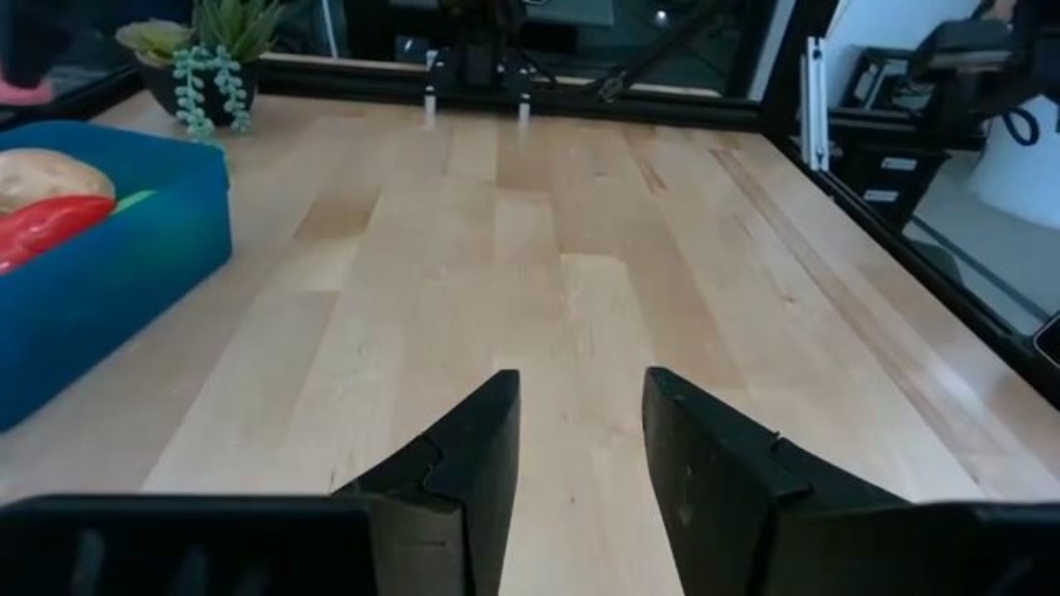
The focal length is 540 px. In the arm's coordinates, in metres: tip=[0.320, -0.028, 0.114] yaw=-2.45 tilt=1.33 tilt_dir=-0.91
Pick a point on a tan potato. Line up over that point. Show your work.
Tan potato: pixel (42, 174)
Spot straight below the gripper: below the image
Offset right in the image ~ -0.258 m
Offset up in the image ~ 0.180 m
Image right, in the arm's axes = (cos(yaw), sin(yaw)) = (cos(-2.45), sin(-2.45)) = (-0.770, -0.638)
Image up, in the arm's axes = (-sin(yaw), cos(yaw)) = (0.638, -0.770)
Move = offset right * image right + offset up * image up = -0.258 * (-0.770, -0.638) + 0.180 * (0.638, -0.770) = (0.314, 0.026) m
New position = tip + move = (0.320, -0.028) + (0.314, 0.026) = (0.634, -0.002) m
Length of the move = sqrt(0.314**2 + 0.026**2) = 0.315 m
Already lined up (within 0.02 m)? 0.315 >= 0.02, so no
